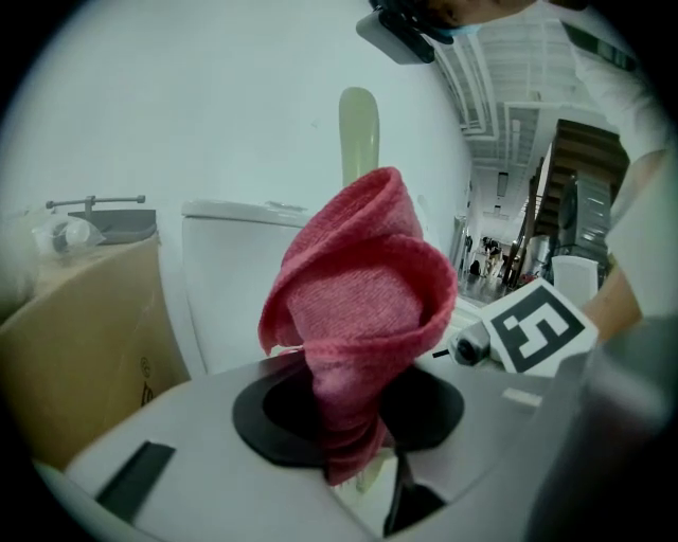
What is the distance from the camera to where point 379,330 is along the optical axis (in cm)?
6.4

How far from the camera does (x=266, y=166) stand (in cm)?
41.0

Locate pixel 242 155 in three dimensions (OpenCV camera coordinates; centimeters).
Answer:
(-27.7, -33.1, 35.6)

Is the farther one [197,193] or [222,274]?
[197,193]

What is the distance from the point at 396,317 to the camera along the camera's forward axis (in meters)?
0.066

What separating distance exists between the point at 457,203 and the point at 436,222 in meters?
0.963

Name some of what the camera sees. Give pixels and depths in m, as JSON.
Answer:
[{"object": "cloth", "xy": [360, 317], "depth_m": 0.066}]

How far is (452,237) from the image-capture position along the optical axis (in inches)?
81.17

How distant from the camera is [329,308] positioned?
70 millimetres

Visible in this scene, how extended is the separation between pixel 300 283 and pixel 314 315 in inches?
0.67

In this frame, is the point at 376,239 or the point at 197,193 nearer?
the point at 376,239

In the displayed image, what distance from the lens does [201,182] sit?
31.3 centimetres

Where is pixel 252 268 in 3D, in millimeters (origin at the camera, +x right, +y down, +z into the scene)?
(-150, -4, 256)

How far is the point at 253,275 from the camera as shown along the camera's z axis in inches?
10.27

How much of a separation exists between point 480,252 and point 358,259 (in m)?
7.003

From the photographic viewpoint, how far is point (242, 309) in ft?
0.851

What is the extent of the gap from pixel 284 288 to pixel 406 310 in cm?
6.0

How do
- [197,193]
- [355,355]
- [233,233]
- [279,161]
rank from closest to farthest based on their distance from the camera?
1. [355,355]
2. [233,233]
3. [197,193]
4. [279,161]
